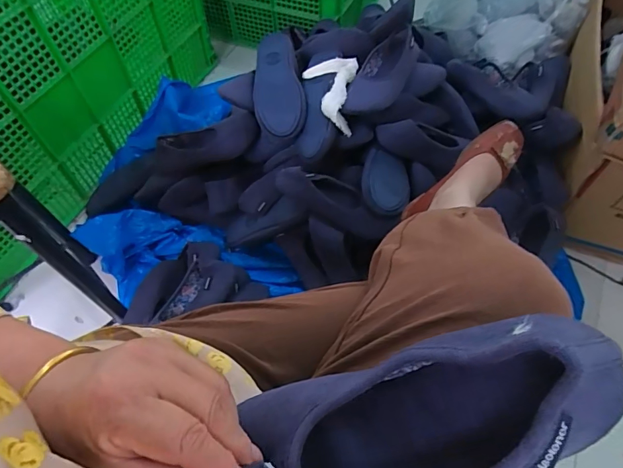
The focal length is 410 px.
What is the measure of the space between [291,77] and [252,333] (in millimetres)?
646

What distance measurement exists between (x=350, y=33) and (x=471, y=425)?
836mm

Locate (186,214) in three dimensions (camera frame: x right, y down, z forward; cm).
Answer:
(-31.0, -4.6, 99.8)

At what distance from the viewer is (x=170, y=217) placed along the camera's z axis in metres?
0.995

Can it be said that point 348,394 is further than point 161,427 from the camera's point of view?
Yes

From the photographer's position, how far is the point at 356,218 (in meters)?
0.789

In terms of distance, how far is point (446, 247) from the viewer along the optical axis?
0.334m

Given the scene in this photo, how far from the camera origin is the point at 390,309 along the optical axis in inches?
12.22

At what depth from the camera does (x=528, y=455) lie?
0.578 feet

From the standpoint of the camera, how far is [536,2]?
1194mm

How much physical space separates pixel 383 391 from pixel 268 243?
0.751 meters

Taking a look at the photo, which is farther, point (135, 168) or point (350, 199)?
point (135, 168)

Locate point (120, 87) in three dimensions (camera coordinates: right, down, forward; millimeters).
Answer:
(-492, -373, 1046)

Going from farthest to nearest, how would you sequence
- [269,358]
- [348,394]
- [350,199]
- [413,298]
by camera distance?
1. [350,199]
2. [269,358]
3. [413,298]
4. [348,394]

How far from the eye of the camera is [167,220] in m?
0.991

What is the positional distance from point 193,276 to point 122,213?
0.922ft

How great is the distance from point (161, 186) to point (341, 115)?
0.472 meters

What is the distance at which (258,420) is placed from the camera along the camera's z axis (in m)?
0.251

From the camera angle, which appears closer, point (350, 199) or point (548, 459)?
point (548, 459)

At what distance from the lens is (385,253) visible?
0.385m

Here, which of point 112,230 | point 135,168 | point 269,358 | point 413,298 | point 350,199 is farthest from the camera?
point 135,168

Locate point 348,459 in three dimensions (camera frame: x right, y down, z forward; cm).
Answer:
(2.2, 13.5, 24.1)

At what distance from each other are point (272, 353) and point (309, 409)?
11.7 centimetres
